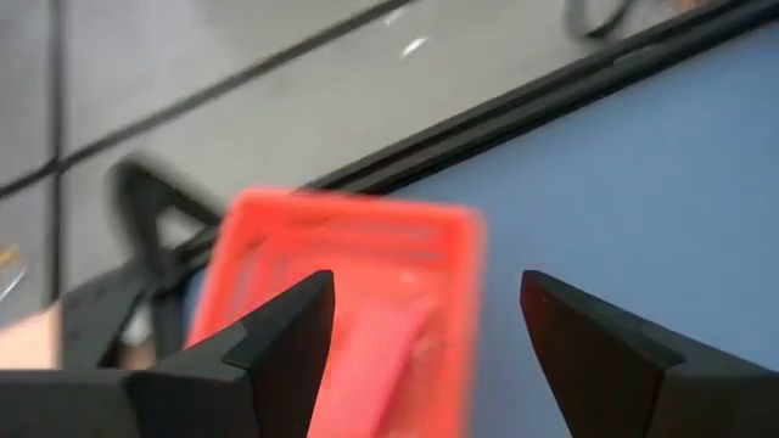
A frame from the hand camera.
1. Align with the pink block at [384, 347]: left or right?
Left
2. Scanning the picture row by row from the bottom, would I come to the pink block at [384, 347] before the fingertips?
Yes
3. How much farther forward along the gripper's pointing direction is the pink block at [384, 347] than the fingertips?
~2.0 in
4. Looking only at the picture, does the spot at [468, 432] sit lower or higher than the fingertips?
Lower
